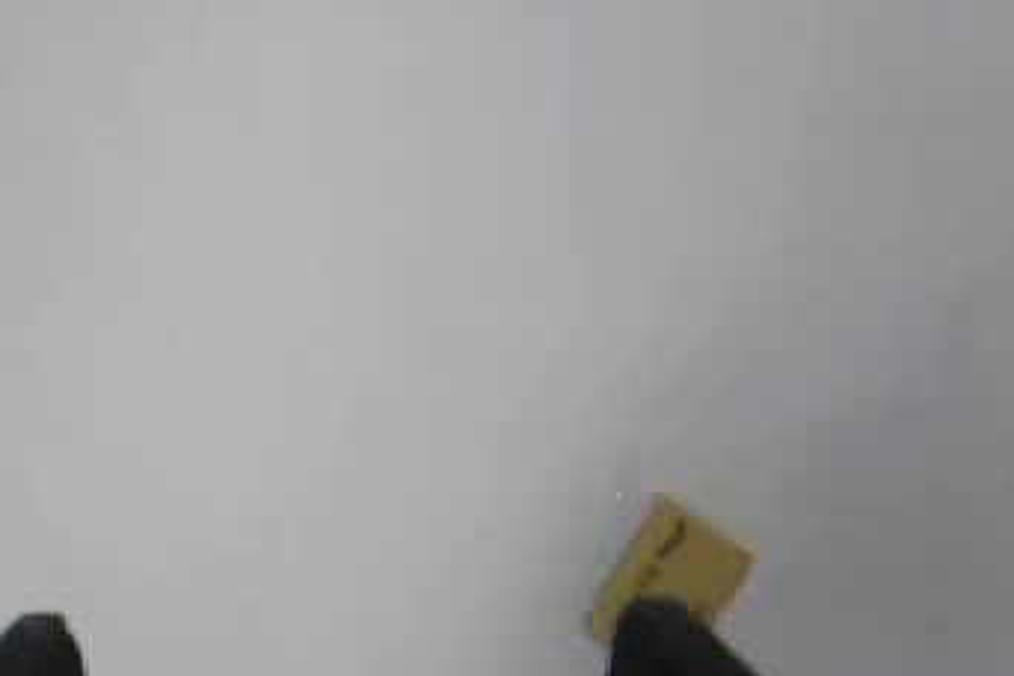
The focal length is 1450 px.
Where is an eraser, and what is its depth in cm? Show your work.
Pixel: (683, 558)
Edges: (621, 560), (716, 615)
Apparent span = √((716 − 621)² + (615 − 560)²) = 110 px
Physical span ≈ 2.2 cm
Distance = focal length × physical span ÷ apparent span = 1450 × 2.2 ÷ 110 = 29.0 cm
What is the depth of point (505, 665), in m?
0.309
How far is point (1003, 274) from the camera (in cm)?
30.2
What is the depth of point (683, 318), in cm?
30.6
